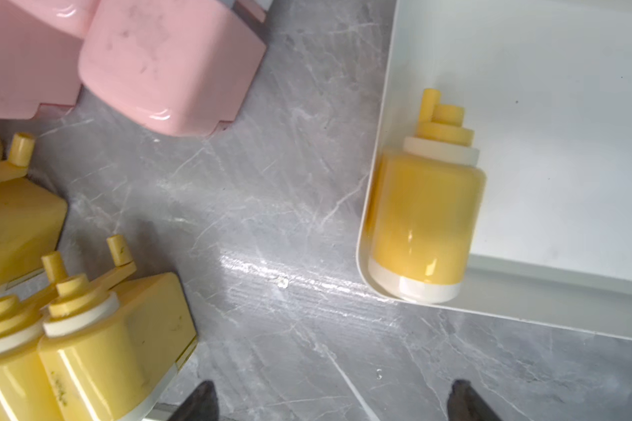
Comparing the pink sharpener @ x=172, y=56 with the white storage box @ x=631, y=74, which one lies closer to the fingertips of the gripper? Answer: The pink sharpener
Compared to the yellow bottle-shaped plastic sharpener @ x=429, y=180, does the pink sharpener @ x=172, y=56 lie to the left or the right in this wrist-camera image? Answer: Left
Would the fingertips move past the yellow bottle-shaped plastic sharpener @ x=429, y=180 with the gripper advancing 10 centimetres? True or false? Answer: True
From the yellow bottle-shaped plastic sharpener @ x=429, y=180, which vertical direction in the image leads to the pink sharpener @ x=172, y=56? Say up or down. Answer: Up
